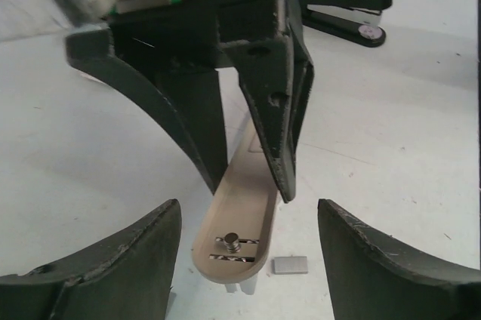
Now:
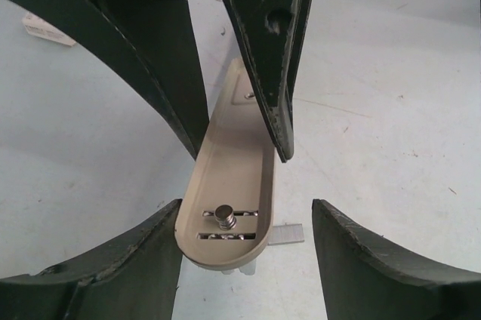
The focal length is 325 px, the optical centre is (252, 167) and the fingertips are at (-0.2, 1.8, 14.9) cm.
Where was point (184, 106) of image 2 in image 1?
[208, 151]
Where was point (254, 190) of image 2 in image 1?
[258, 223]
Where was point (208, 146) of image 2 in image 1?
[225, 186]
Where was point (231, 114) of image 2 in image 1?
[247, 160]
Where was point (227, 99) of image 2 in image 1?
[245, 148]
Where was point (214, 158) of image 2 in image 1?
[228, 196]
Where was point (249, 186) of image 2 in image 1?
[254, 220]
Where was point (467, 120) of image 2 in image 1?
[464, 173]
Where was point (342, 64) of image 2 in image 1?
[351, 117]
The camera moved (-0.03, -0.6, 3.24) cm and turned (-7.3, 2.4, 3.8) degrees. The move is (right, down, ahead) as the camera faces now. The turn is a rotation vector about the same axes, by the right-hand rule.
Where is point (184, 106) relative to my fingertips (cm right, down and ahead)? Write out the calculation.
Match in image 1: (208, 151)
Lens distortion: small
Without the rotation = (208, 151) rotated by (7.3, -2.4, -3.8) degrees = (191, 112)
Shift in x = 191 - 184 = 7 px, too small to triangulate
Depth by eye ≈ 13.9 cm
Right of the camera = (x - centre x) × depth / focal length = (184 - 252) × 13.9 / 325 = -2.9 cm
Down from the camera = (y - centre y) × depth / focal length = (106 - 167) × 13.9 / 325 = -2.6 cm
From the fingertips = (right, down, depth) - fingertips = (-2.9, -2.6, 13.9) - (-0.2, 1.8, 14.9) = (-2.7, -4.4, -1.0) cm
Between the fingers? no
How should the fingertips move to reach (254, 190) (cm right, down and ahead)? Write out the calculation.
Match in image 1: (258, 223)
Lens distortion: small
Without the rotation = (258, 223) rotated by (7.3, -2.4, -3.8) degrees = (247, 181)
Shift in y = 181 - 190 = -9 px, too small to triangulate
Depth by eye ≈ 13.8 cm
Right of the camera = (x - centre x) × depth / focal length = (254 - 252) × 13.8 / 325 = 0.1 cm
Down from the camera = (y - centre y) × depth / focal length = (190 - 167) × 13.8 / 325 = 1.0 cm
From the fingertips = (right, down, depth) - fingertips = (0.1, 1.0, 13.8) - (-0.2, 1.8, 14.9) = (0.3, -0.8, -1.1) cm
Between the fingers? maybe
